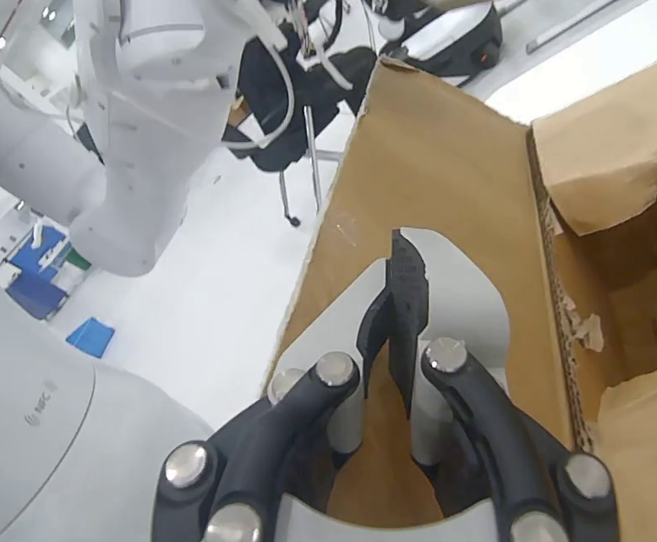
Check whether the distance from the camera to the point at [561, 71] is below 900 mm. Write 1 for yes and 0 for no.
1
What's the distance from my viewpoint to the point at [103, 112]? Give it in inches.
~13.1 in
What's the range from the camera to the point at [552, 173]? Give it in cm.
~22.5 cm
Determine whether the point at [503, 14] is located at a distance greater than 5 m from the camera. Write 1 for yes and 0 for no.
0
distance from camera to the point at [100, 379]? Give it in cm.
~42.2 cm
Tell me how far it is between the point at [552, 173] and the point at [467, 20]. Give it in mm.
~2017 mm
